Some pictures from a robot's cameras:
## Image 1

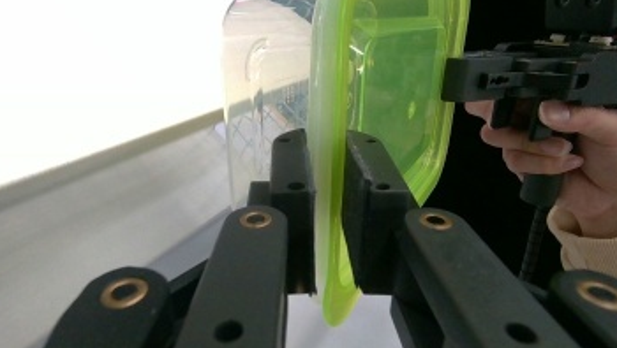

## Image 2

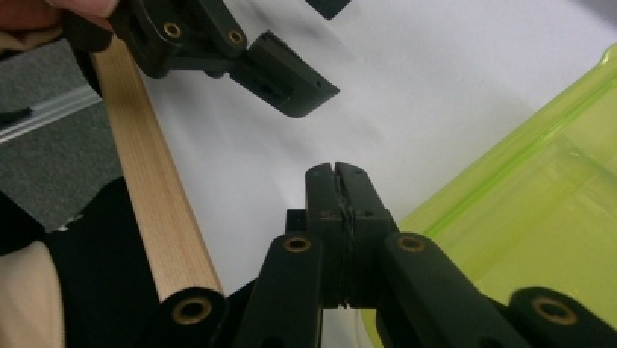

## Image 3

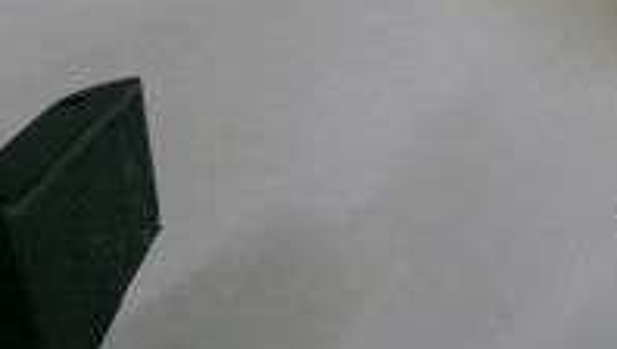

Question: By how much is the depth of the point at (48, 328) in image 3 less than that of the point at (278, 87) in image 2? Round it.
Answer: 5cm

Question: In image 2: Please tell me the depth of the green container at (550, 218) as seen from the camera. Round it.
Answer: 15cm

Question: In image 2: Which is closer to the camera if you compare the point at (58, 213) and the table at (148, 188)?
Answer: the table at (148, 188)

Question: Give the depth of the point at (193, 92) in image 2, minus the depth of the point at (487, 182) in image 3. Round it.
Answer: 3cm

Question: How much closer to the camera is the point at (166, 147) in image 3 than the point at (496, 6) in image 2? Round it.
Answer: 6cm

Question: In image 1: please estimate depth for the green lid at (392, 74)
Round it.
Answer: 20cm

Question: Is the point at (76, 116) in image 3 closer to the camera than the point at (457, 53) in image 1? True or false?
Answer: true

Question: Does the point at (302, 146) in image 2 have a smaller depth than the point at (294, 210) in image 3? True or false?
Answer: false

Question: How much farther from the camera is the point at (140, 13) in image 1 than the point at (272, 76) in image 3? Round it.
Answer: 37cm

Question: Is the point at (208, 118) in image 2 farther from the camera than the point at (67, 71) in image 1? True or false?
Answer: false

